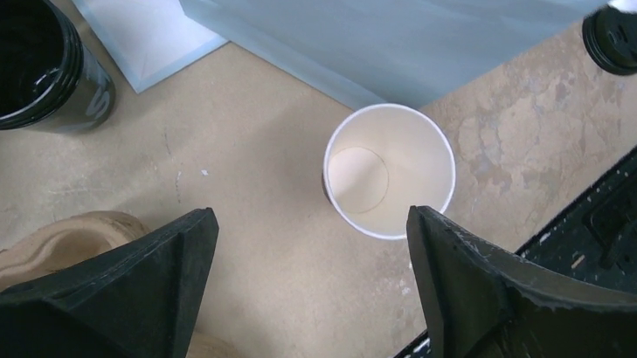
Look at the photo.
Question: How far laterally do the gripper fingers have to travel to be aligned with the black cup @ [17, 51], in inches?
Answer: Probably 8.7 inches left.

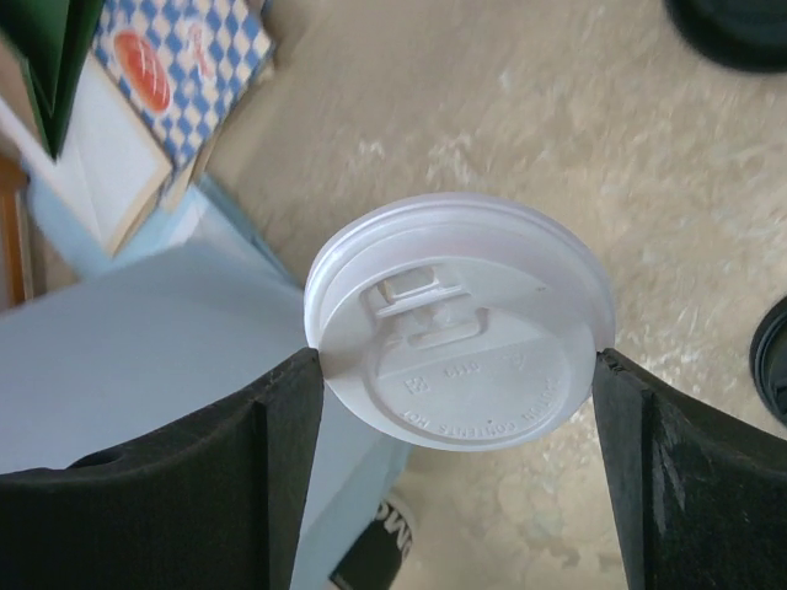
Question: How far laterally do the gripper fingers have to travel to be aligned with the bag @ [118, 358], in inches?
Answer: Probably 7.1 inches left.

